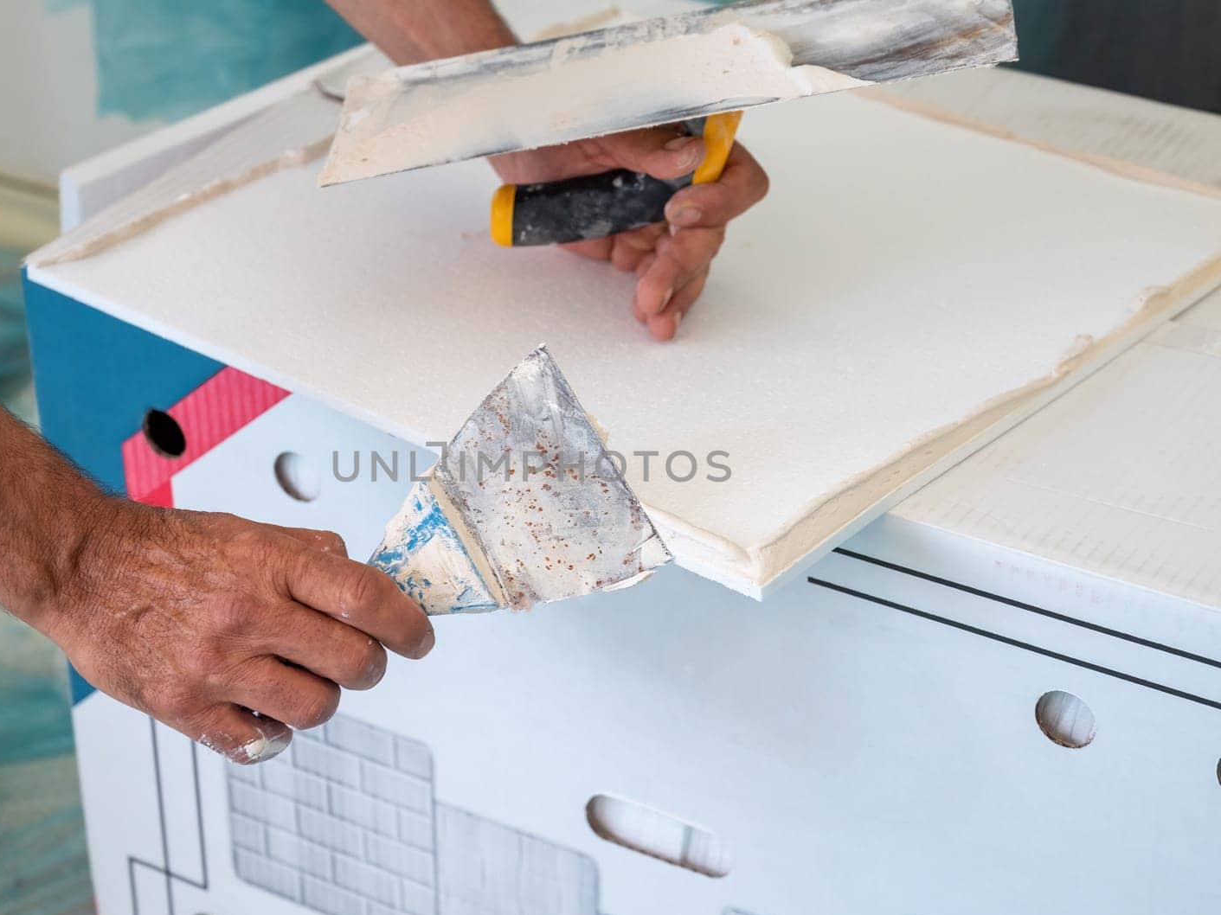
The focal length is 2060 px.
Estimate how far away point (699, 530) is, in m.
0.77
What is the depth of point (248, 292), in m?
0.92
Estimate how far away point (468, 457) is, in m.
0.78
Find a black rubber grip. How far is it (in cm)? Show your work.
Location: (588, 207)
Edges: (512, 223), (691, 182)
Span in the image = √((691 - 512)² + (223 - 182)²) = 184 px
Real span ≈ 8.3 cm
Depth = focal length × real span / span in the image = 2060 × 8.3 / 184 = 92.9 cm
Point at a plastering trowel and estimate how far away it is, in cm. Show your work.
Location: (519, 508)
Edges: (397, 582), (608, 455)
Span in the image = √((608 - 397)² + (582 - 455)²) = 246 px
Real span ≈ 9.2 cm
Depth = focal length × real span / span in the image = 2060 × 9.2 / 246 = 77.0 cm
